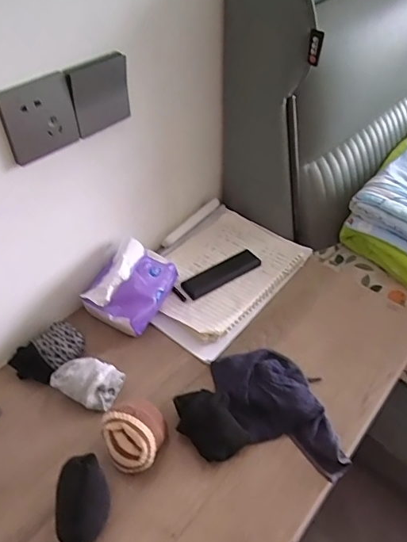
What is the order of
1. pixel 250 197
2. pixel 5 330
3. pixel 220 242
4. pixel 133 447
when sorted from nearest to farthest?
pixel 133 447
pixel 5 330
pixel 220 242
pixel 250 197

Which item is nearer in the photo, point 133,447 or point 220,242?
point 133,447

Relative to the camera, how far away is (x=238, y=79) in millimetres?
754

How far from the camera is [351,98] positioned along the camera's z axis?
1.31 m

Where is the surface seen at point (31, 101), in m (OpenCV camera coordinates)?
(-0.187, -0.183, 0.464)

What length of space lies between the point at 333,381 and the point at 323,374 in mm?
16

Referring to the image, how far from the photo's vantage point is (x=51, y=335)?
2.003 feet

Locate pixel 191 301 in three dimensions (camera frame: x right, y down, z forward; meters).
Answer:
(-0.019, 0.047, 0.693)

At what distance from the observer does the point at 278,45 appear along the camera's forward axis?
2.057 feet

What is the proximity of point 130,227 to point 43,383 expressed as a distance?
11.00 inches

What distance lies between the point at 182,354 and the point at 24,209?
307mm

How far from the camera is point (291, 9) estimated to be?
54.4cm

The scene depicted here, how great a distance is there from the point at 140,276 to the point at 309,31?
0.40 metres

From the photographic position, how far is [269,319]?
2.260 ft

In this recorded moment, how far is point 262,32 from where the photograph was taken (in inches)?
24.60

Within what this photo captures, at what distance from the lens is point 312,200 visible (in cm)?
78.5

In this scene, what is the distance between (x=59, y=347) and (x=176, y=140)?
16.63 inches

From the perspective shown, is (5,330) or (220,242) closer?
(5,330)

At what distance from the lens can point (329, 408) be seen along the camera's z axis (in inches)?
23.22

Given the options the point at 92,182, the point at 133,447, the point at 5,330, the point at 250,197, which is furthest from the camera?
the point at 250,197

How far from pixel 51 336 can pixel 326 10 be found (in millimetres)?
876

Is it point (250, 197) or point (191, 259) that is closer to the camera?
point (191, 259)

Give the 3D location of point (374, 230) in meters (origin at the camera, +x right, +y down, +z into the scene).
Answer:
(0.285, -0.069, 0.739)
